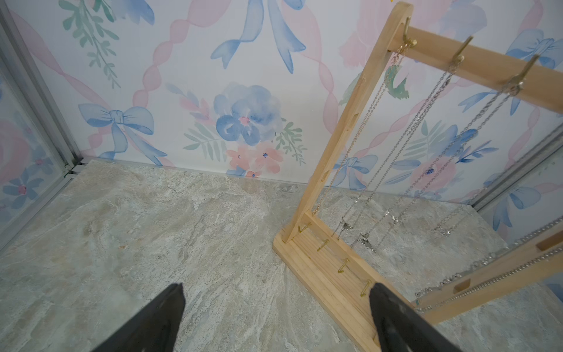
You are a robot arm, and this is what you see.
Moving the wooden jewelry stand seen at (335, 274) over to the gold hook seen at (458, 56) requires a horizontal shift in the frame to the right.
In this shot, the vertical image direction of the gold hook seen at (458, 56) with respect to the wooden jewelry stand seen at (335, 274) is up.
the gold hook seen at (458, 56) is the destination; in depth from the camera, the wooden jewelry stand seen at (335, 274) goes closer
